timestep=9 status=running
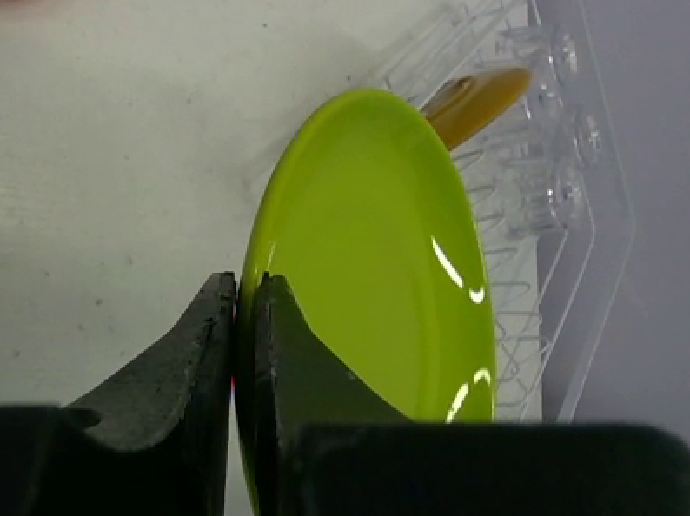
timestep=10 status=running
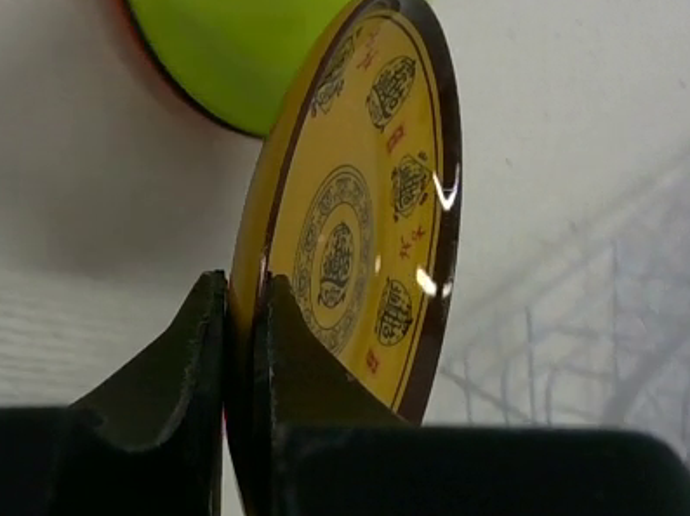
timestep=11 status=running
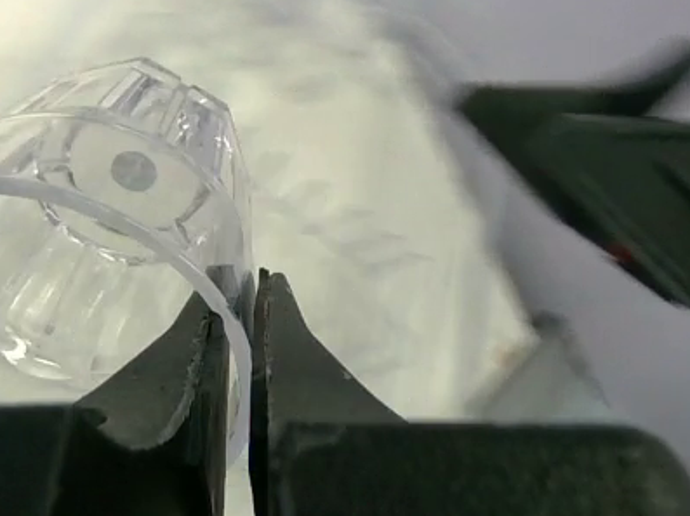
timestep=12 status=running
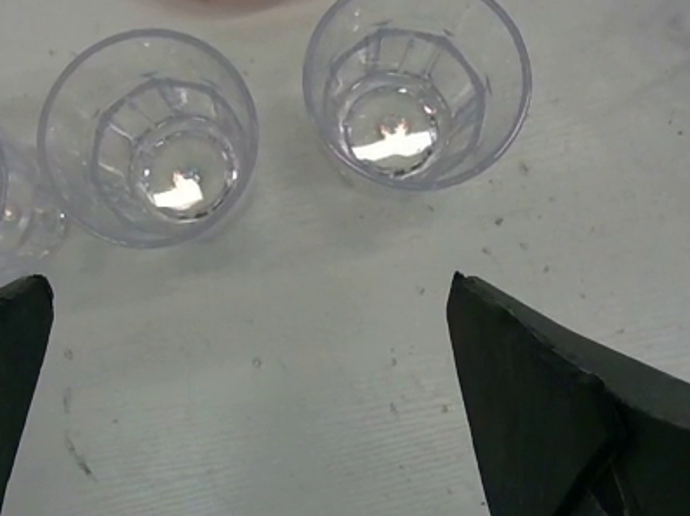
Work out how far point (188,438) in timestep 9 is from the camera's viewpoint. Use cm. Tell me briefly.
Somewhere near 7.4 centimeters.
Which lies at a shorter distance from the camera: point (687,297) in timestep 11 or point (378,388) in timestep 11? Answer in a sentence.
Pretty sure it's point (687,297) in timestep 11.
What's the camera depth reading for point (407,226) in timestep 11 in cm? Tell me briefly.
59.4 centimeters, roughly.
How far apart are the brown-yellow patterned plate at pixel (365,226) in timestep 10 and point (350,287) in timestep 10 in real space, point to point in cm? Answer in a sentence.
The distance is about 2.0 centimeters.
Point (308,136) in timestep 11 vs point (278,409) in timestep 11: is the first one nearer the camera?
no
